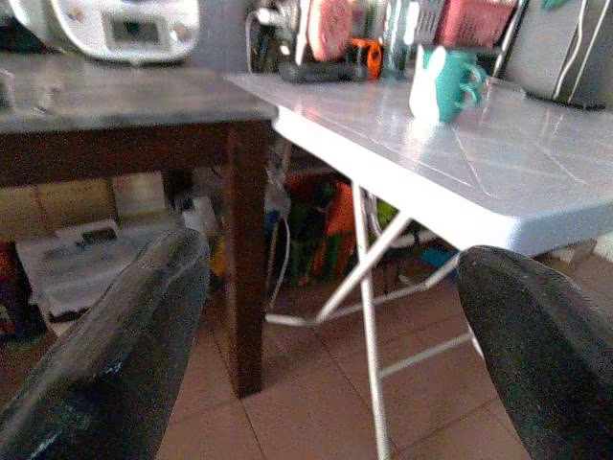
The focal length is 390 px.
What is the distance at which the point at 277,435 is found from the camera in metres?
0.884

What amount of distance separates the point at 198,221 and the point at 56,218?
1.114 feet

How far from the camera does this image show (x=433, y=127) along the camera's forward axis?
1.829 ft

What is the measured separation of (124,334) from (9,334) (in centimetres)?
129.5

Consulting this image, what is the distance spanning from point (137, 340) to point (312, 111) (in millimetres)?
569

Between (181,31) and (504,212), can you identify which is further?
(181,31)

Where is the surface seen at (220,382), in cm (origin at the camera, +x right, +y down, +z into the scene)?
(-22.9, 38.8, 99.6)

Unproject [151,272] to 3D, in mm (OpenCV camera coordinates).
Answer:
(-30, 8, 74)

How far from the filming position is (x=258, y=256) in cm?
75.7

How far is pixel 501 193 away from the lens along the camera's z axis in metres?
0.361

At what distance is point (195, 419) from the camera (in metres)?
0.907

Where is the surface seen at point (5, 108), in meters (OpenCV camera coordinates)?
(-0.386, -0.155, 0.490)

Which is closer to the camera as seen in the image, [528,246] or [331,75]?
[528,246]

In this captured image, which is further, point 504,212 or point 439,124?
point 439,124

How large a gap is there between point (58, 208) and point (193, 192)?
13.80 inches

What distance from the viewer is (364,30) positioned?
0.985m

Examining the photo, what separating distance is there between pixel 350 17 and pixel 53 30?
69.5 centimetres

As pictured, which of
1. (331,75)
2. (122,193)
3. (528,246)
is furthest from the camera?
(122,193)

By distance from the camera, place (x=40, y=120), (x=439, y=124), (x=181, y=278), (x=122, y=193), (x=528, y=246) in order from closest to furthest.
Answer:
(x=181, y=278), (x=528, y=246), (x=40, y=120), (x=439, y=124), (x=122, y=193)

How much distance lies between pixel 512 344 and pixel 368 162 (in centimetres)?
36.9

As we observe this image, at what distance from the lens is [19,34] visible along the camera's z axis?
85.5 cm

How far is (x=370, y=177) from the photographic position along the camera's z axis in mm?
432

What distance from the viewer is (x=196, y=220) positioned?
1.090 metres
